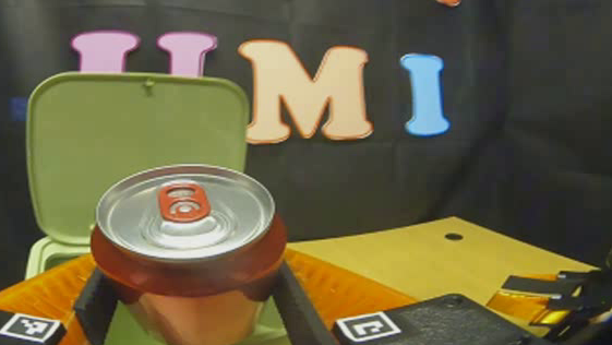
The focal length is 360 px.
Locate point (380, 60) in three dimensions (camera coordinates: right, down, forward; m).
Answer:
(0.212, -0.321, 0.860)

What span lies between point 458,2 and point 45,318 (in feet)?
4.02

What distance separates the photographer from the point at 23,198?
0.59 meters

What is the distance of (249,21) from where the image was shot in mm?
716

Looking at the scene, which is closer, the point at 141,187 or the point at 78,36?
the point at 141,187

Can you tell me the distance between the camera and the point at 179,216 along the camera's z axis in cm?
11.5

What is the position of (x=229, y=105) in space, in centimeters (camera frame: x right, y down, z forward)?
(-6.9, -7.0, 30.2)

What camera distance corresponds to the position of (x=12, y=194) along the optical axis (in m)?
0.58

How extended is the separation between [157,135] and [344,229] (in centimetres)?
72.6

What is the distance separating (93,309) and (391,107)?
0.89 metres

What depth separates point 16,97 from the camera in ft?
1.76

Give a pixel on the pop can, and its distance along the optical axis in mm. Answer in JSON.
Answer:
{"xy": [188, 253], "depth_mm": 102}

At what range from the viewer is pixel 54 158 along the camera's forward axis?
0.756 ft

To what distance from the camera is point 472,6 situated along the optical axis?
3.089 feet

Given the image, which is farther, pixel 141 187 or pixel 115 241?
pixel 141 187

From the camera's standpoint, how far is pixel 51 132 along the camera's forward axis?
8.80 inches

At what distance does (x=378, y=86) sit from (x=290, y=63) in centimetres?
25.1

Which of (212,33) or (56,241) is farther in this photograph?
(212,33)
